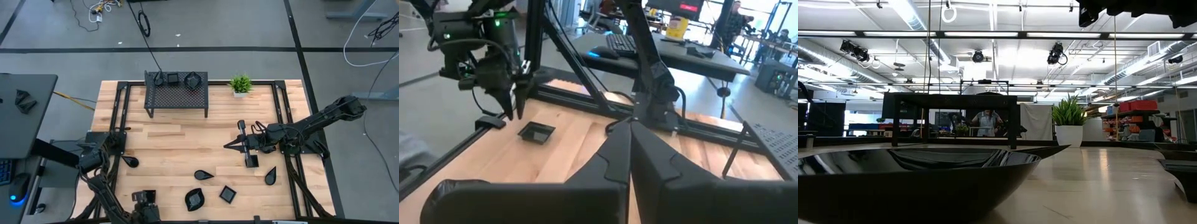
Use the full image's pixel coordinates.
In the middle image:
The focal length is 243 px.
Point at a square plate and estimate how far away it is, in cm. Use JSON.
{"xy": [536, 133], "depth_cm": 52.2}
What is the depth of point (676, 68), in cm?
96.1
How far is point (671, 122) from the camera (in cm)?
65.2
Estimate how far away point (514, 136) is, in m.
0.513
